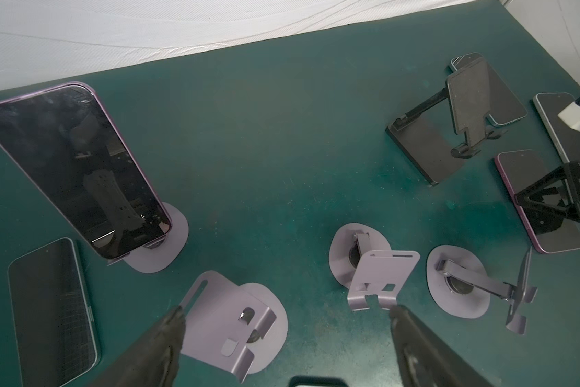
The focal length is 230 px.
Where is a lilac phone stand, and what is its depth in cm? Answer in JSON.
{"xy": [171, 248], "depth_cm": 29.9}
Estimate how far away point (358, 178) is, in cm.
35.0
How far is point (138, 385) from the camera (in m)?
0.068
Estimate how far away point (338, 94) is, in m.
0.408
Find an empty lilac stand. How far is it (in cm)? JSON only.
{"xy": [232, 323], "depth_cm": 20.1}
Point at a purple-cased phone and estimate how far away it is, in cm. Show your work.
Pixel: (75, 166)
Endpoints: (47, 198), (118, 134)
Size in pixels = √((118 − 47)² + (198 − 134)²) = 96 px
Physical size ≈ 7.6 cm
Distance = focal length × physical size / size in pixels = 230 × 7.6 / 96 = 18.2 cm
